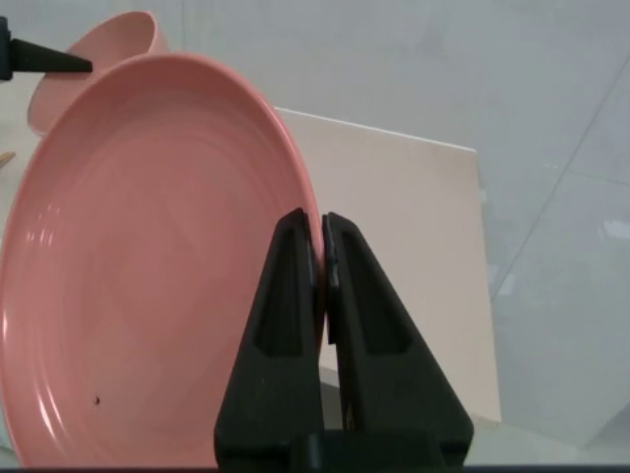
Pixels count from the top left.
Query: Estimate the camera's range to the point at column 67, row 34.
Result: 96.9 centimetres
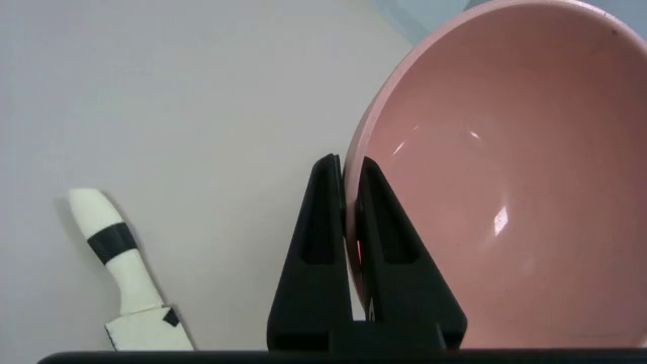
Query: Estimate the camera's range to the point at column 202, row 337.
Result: 25.9 centimetres
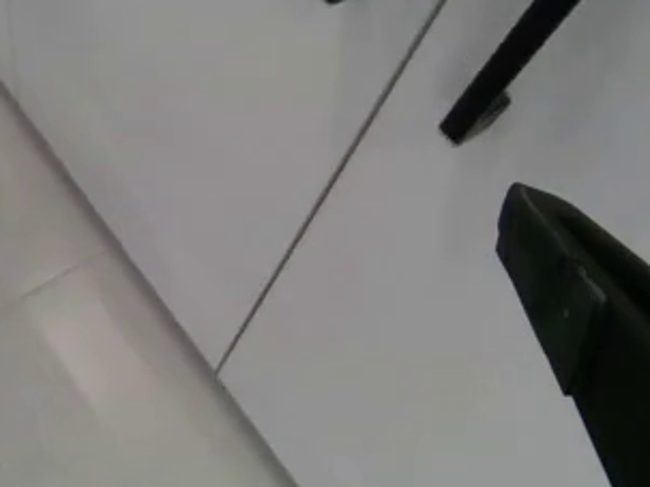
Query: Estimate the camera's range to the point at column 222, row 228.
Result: 53.6 centimetres
